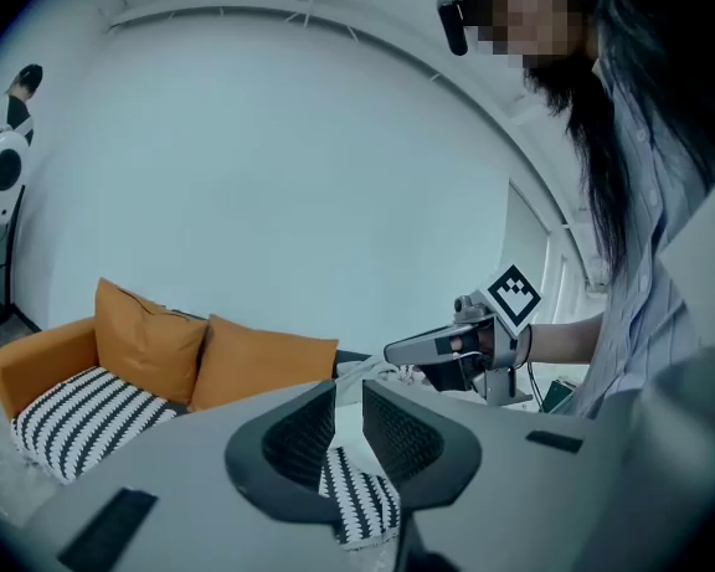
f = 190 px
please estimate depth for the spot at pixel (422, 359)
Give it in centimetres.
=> The spot at pixel (422, 359) has a depth from the camera of 19.7 centimetres.
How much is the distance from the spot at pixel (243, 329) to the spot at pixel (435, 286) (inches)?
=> distance from the spot at pixel (243, 329) to the spot at pixel (435, 286) is roughly 39.4 inches
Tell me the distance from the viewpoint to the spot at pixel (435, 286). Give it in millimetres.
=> The range from the camera to the spot at pixel (435, 286) is 1062 millimetres.
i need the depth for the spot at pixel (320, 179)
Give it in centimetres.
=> Looking through the camera, the spot at pixel (320, 179) is about 77.2 centimetres away.
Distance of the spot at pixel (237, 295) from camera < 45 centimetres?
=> No.
